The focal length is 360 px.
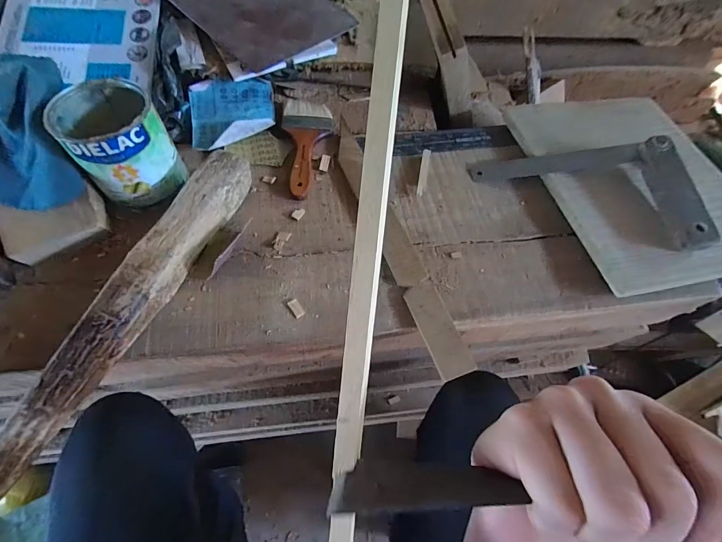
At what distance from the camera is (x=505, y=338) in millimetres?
467

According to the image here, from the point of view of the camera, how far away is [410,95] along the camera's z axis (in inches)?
22.49

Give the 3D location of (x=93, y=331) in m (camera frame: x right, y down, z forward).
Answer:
(-0.243, 0.055, 0.322)

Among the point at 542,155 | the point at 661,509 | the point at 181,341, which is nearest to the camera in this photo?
the point at 661,509

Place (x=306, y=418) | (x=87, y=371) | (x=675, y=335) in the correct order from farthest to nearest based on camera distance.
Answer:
(x=675, y=335) → (x=306, y=418) → (x=87, y=371)

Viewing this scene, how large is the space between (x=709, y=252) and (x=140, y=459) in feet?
2.194

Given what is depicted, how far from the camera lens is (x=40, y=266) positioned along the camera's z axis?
1.308ft

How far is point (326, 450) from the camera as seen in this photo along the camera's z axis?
2.800 ft

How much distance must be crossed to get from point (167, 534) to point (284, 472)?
0.542m

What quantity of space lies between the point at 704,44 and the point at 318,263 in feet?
4.038

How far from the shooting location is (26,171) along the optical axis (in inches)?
15.02

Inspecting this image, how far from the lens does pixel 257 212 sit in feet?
1.455

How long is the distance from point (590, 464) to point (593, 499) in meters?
0.012

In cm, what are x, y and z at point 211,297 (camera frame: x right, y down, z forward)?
(-16.4, 2.9, 39.0)

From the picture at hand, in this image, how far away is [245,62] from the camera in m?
0.490

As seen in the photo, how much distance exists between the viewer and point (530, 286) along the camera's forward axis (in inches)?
16.03

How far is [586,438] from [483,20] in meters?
1.002

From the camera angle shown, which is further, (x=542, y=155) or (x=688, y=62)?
(x=688, y=62)

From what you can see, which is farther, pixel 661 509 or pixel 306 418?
pixel 306 418

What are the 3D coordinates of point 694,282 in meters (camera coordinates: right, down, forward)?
(0.373, 0.013, 0.396)

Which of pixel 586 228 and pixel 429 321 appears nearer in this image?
pixel 429 321

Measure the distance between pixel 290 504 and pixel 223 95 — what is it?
2.804 ft

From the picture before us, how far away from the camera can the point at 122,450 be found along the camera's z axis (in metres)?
0.379
